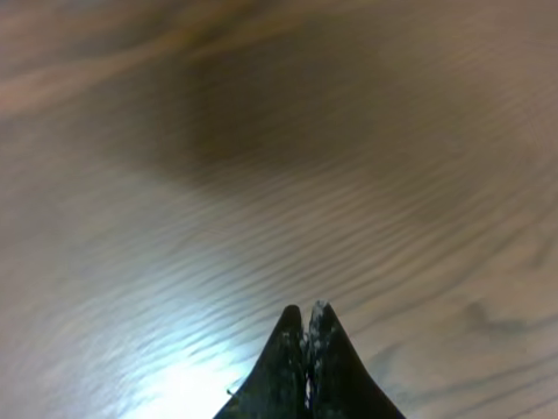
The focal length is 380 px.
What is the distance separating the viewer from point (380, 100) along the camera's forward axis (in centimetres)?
20.9

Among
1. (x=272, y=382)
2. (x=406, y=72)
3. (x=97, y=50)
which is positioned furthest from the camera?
(x=406, y=72)

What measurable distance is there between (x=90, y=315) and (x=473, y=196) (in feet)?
0.722

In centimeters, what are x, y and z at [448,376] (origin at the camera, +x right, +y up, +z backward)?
(10.2, -10.1, -22.2)

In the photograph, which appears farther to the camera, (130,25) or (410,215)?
(410,215)

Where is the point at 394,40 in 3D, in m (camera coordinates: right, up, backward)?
(0.066, 0.096, -0.209)

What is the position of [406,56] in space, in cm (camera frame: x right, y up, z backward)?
(7.3, 8.7, -21.1)

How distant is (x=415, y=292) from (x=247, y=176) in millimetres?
118

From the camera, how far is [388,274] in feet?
0.699

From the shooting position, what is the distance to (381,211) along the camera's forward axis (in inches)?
8.32

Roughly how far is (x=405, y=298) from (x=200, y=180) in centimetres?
13.3

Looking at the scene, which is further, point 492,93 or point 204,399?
point 492,93

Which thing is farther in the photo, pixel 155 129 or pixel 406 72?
pixel 406 72

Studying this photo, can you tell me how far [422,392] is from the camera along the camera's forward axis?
8.63 inches

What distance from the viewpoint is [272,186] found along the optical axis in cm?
20.0

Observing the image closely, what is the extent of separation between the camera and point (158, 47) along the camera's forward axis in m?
0.188

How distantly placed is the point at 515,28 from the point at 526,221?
0.120 meters

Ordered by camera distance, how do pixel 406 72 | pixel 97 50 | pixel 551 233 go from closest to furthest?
pixel 97 50 < pixel 406 72 < pixel 551 233

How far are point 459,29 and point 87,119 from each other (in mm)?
210

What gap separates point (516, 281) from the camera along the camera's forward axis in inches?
8.98

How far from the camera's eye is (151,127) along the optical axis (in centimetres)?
18.9

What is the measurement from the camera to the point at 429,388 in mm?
220

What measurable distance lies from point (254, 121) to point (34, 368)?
0.522ft
